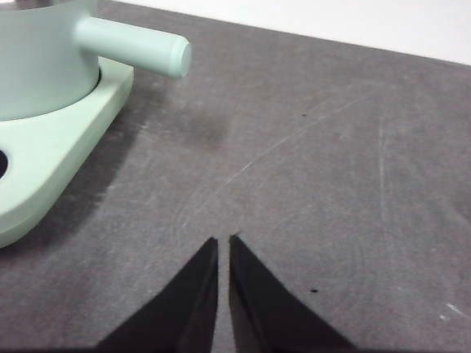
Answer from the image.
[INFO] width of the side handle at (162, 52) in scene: 2.9 cm
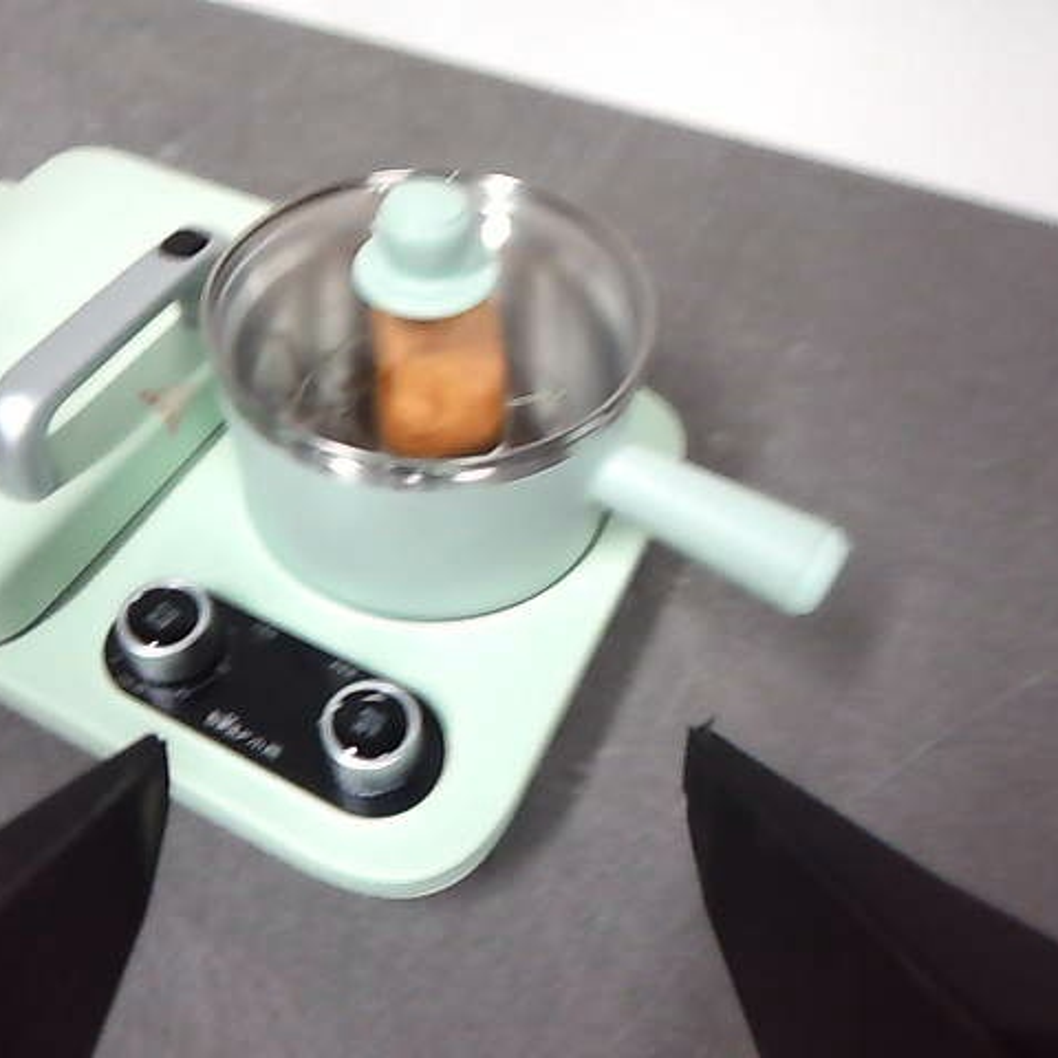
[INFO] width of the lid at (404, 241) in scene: 10.3 cm
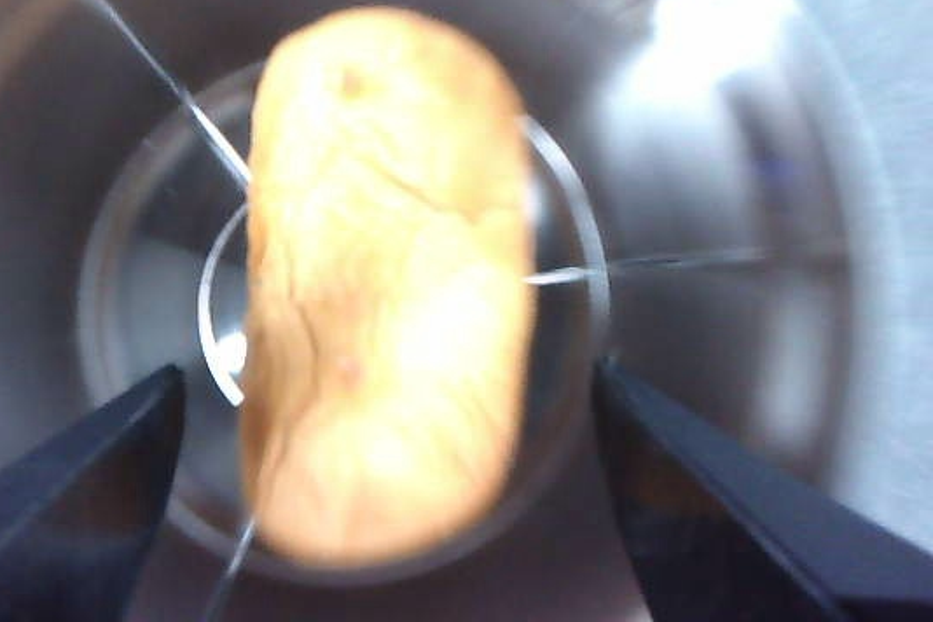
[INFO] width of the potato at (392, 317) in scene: 4.5 cm
